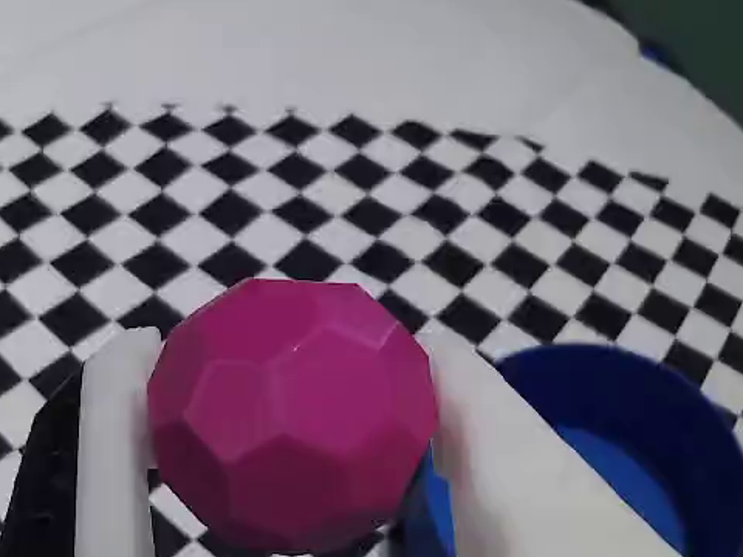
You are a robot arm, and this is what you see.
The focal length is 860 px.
Operator: Tell me how wide the pink ball at (294,407) is.
A. 9.7 cm
B. 3.5 cm
C. 2.1 cm
D. 5.8 cm
Robot: B. 3.5 cm
Operator: What's the range from the camera to the pink ball at (294,407)?
A. 9.1 cm
B. 4.5 cm
C. 2.2 cm
Robot: A. 9.1 cm
